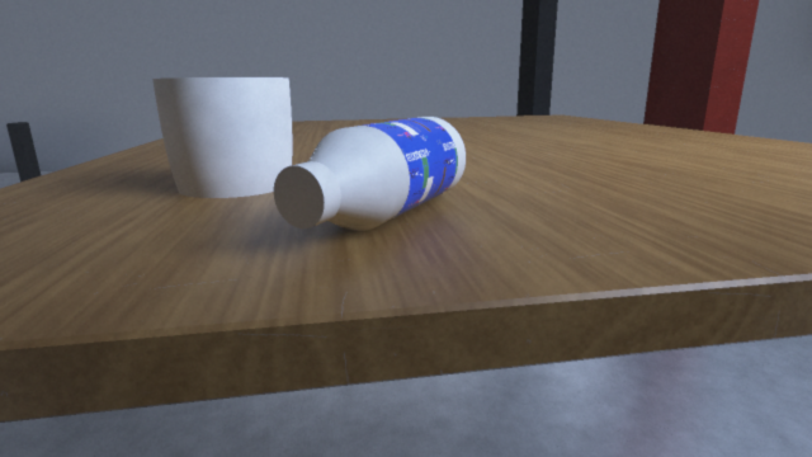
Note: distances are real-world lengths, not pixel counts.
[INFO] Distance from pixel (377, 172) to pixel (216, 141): 0.157 m
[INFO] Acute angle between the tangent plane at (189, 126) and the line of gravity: 2 degrees
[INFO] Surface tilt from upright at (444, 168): 2 degrees
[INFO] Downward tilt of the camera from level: 17 degrees
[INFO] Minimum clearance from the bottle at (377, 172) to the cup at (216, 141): 0.083 m
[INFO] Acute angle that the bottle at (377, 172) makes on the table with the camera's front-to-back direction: 28 degrees
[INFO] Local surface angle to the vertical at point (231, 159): 5 degrees
